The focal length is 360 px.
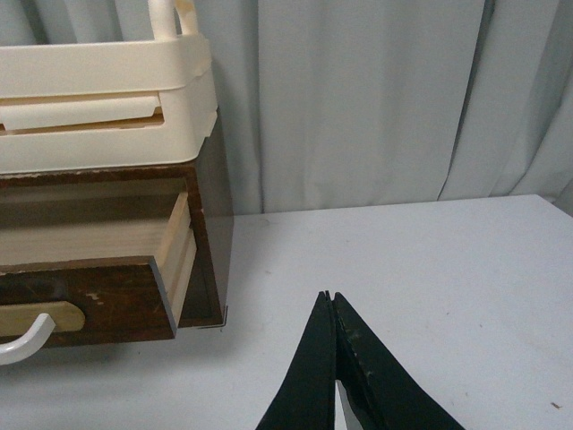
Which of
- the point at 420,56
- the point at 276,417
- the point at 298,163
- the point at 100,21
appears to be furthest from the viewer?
the point at 298,163

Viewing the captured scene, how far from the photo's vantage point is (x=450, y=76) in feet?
1.783

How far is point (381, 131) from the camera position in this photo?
0.589m

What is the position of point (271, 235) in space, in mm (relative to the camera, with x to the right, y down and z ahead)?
(-26, 27, 620)

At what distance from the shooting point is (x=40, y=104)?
293 mm

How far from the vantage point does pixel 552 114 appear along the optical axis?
0.601 m

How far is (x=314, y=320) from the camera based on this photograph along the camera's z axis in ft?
0.278

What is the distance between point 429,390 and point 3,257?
44.5 centimetres

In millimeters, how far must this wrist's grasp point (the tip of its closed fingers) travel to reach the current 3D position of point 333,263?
457

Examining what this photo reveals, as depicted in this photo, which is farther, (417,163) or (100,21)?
(417,163)

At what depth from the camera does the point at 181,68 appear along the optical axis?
0.303 metres

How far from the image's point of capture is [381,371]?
0.227ft

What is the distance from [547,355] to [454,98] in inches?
15.13

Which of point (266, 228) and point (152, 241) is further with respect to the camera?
point (266, 228)

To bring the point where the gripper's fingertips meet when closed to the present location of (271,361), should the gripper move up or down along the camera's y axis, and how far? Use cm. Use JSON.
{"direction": "down", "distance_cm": 13.8}

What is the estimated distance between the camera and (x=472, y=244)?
0.583 metres

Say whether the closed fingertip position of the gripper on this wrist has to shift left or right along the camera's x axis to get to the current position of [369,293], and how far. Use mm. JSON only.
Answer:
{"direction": "right", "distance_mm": 106}

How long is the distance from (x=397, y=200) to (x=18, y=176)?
1.896ft

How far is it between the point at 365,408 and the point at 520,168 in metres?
0.743

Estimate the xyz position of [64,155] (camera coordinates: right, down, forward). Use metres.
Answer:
(-0.203, -0.058, 0.322)

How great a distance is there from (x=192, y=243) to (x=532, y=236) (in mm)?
563

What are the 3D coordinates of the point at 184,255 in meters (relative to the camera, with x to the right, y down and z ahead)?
(-0.094, 0.033, 0.328)

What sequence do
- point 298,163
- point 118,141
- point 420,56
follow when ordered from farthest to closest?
point 298,163 → point 420,56 → point 118,141

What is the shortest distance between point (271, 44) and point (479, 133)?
37.7cm

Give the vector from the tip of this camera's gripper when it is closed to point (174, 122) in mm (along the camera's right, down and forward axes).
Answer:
(-107, -108, 213)

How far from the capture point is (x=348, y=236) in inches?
24.05

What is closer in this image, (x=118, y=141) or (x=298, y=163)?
(x=118, y=141)
